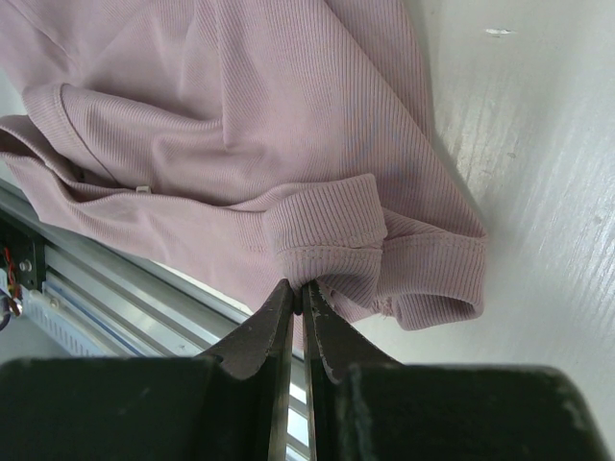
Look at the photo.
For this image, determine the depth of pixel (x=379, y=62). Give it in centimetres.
15.7 cm or so.
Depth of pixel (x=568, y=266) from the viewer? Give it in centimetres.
It's roughly 14.5 cm from the lens.
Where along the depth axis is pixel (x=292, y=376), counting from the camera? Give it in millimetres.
238 mm, roughly.
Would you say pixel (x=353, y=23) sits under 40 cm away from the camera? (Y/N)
Y
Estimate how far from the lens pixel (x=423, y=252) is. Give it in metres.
It's about 0.151 m away.
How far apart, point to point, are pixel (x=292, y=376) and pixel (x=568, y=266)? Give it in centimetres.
roughly 16.4 cm
